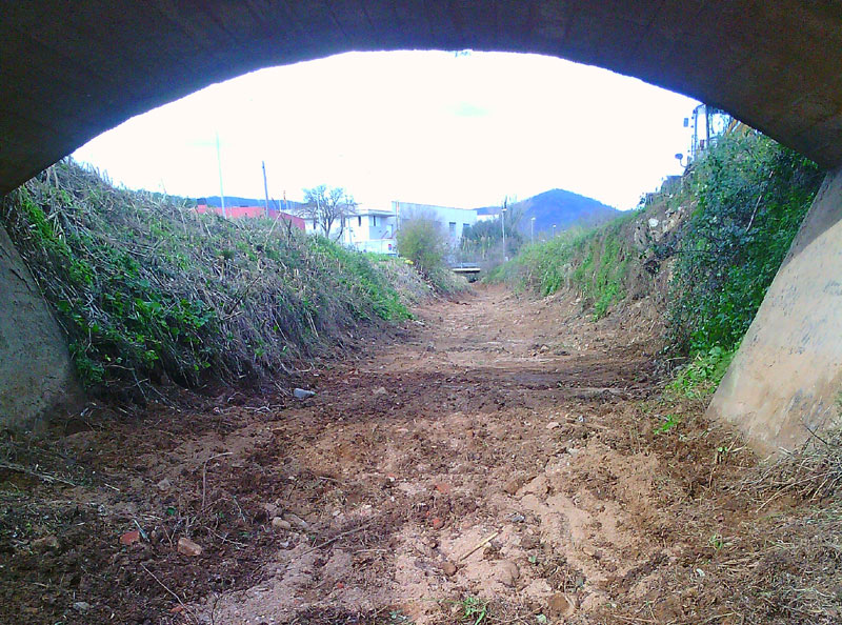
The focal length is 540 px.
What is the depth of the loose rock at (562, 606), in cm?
260.4
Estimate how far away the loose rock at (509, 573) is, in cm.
287.5
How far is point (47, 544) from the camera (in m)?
2.62
